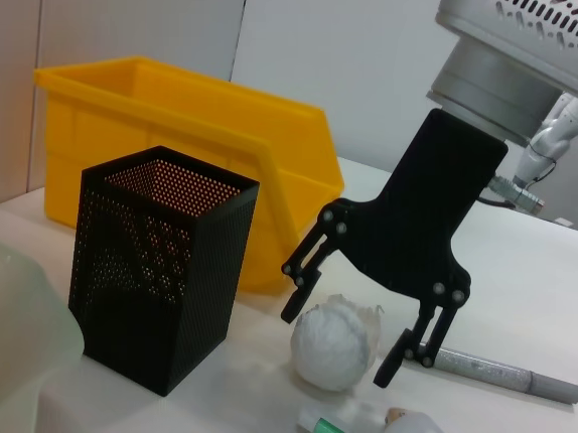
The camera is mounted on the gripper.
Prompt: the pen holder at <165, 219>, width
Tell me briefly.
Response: Edge to edge, the pen holder at <165, 219> spans 97 mm.

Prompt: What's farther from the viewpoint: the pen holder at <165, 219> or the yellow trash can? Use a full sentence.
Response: Of the pen holder at <165, 219> and the yellow trash can, the one with the larger depth is the yellow trash can.

